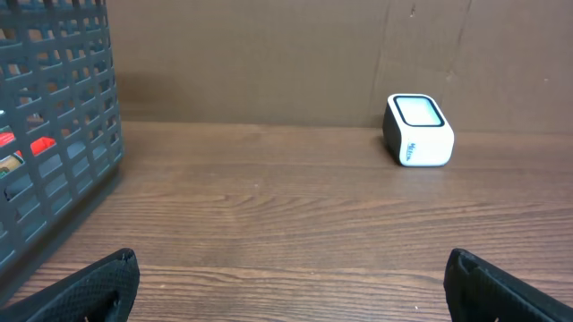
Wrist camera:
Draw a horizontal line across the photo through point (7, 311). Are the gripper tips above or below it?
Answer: above
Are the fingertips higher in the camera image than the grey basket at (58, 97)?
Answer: no
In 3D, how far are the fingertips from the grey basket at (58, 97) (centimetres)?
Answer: 29.5
